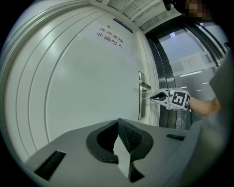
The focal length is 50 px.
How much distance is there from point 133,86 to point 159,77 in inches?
21.10

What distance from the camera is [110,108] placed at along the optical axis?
22.0 cm

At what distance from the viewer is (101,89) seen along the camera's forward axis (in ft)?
0.678

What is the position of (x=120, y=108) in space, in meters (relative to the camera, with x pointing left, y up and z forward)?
(-0.011, -0.072, 0.247)

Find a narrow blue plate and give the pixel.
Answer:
(122, 24)

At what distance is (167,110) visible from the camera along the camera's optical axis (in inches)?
17.71

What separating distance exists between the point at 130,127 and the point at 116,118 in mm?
169

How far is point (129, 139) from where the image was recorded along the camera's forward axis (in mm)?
69

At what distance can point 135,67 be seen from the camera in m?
0.360

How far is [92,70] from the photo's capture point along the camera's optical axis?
193 millimetres

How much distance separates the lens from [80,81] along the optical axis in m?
0.164

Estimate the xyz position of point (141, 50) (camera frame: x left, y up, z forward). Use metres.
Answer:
(-0.259, 0.459, 0.483)

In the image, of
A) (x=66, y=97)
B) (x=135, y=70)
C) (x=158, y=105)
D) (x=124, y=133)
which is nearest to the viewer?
(x=124, y=133)

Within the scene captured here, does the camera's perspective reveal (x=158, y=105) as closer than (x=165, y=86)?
Yes

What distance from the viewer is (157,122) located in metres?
0.372

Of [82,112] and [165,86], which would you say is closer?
[82,112]

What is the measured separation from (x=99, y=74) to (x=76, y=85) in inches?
3.58

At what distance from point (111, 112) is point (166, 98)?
28.1cm
